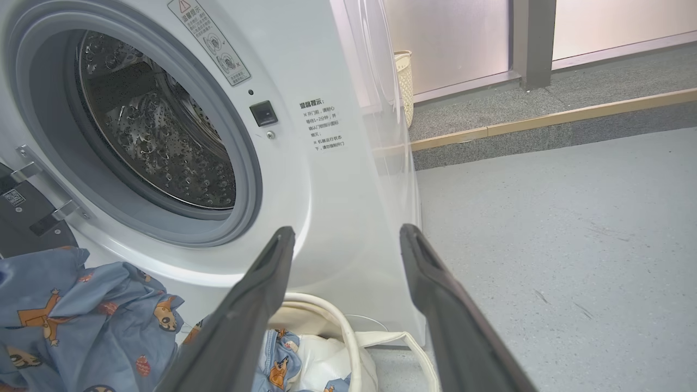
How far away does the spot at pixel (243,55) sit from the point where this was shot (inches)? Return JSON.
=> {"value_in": 9.5}
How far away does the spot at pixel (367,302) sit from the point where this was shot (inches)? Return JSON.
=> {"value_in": 16.5}
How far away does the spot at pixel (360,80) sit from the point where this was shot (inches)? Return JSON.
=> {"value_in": 9.4}
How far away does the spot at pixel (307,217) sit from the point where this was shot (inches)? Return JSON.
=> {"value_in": 13.0}
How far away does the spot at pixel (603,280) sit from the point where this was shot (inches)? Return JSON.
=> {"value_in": 20.3}
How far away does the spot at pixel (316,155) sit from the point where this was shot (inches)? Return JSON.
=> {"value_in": 10.7}
